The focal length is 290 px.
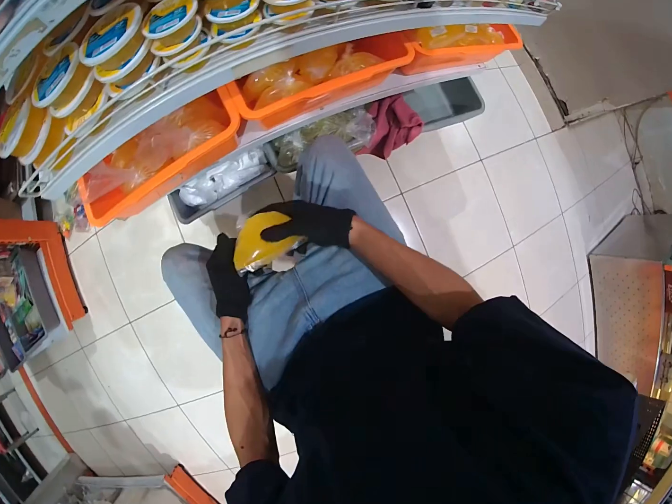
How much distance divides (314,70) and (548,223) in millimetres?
1283

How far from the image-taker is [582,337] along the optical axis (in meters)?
1.156

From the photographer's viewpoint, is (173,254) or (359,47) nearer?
(359,47)

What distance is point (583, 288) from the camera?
3.805 ft

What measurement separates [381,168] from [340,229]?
2.073 ft

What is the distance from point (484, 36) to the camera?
0.445 meters

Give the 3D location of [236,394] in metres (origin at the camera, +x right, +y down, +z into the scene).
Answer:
(-0.154, 0.218, 0.390)

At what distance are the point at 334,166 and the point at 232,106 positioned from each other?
0.214 metres

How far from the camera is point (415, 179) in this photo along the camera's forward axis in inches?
40.91

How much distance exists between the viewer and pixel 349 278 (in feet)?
1.518

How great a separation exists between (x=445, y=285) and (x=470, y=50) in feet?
1.525

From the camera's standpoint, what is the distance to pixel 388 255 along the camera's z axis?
404mm

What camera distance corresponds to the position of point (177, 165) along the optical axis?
0.374 meters

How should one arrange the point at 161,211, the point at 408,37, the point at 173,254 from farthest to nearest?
the point at 161,211
the point at 173,254
the point at 408,37

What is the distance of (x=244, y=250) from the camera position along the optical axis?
1.408ft

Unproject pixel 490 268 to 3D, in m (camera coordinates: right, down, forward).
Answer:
(0.638, 0.074, 1.080)

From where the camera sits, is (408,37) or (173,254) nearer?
(408,37)

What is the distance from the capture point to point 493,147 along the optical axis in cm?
106.6

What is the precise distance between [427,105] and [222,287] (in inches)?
34.69

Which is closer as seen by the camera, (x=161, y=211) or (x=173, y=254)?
(x=173, y=254)

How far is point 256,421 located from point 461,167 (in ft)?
3.614

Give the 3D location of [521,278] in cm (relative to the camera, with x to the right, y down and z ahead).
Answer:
(82.3, 12.5, 110.2)

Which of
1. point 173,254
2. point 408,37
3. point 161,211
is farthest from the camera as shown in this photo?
point 161,211
